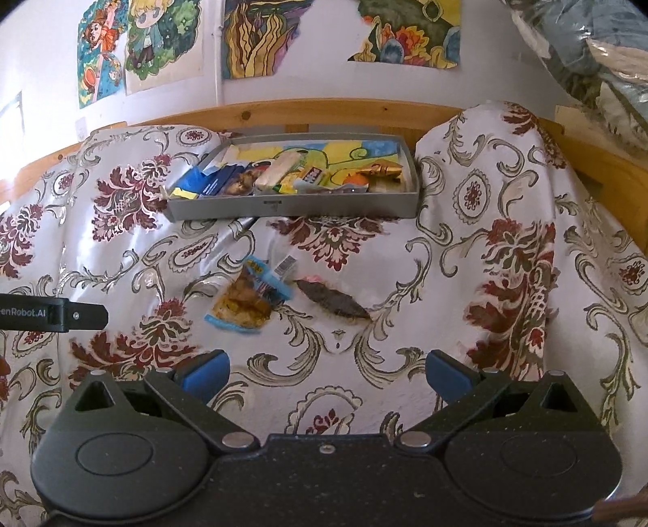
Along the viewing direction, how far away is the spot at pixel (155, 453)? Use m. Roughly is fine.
0.05
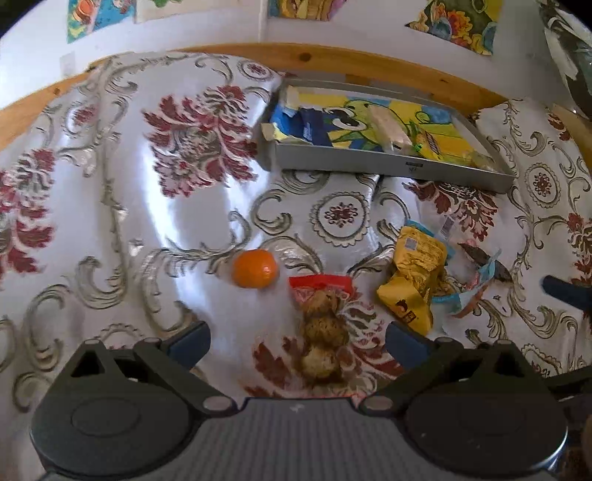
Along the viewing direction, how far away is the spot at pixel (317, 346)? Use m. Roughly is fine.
0.21
